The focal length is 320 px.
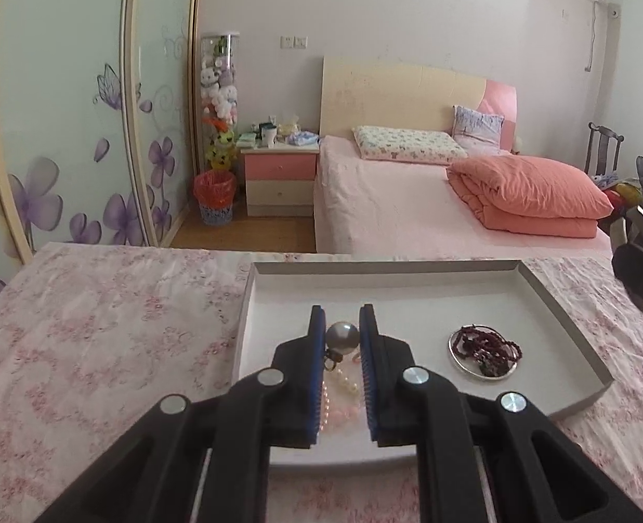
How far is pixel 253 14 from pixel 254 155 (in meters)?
0.990

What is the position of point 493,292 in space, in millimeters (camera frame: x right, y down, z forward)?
(209, 41, 350)

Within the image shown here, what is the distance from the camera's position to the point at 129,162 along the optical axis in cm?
123.3

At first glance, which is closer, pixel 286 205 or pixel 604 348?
pixel 604 348

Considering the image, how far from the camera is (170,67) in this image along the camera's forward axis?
144.3cm

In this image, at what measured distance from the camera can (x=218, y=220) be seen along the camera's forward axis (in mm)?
1905

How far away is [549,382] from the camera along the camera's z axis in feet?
0.774

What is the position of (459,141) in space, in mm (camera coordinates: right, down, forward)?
(925, -796, 1894)

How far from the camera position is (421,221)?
3.837 ft

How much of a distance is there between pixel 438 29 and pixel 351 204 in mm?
1590

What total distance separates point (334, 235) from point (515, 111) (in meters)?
1.940

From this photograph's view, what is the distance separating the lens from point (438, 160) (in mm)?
1695

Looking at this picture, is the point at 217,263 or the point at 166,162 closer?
the point at 217,263

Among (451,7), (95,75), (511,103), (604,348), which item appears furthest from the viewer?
(511,103)

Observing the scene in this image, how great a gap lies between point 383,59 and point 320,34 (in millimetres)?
461

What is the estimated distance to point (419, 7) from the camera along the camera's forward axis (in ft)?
5.214

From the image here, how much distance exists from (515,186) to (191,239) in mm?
1697

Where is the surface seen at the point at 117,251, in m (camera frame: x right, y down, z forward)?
(-0.291, -0.009, 0.387)

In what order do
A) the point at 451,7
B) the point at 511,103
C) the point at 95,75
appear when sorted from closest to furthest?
the point at 95,75
the point at 451,7
the point at 511,103

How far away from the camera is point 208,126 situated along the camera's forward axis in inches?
71.79

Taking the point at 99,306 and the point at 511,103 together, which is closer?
the point at 99,306

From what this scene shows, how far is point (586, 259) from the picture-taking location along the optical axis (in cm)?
42.3

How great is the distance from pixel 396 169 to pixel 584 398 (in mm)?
1564
